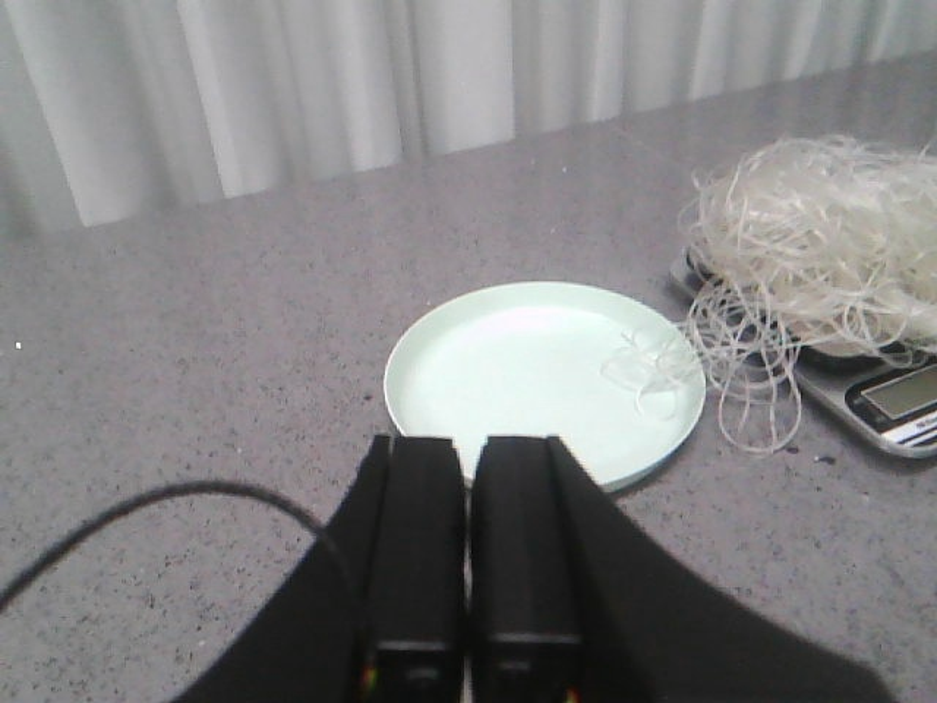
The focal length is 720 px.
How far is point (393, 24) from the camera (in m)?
0.68
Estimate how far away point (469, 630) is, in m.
0.08
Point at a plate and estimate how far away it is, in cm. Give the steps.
Position in the image: (505, 359)
Edge pixels: (386, 373), (704, 393)
Span in the image = sqrt((704 - 386)^2 + (393 - 373)^2) = 319 px
Physical span: about 18.3 cm
Distance from the camera = focal length * physical span / span in the image = 720 * 18.3 / 319 = 41.3 cm
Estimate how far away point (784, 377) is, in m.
0.41
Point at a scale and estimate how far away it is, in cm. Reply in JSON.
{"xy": [886, 403], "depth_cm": 37.6}
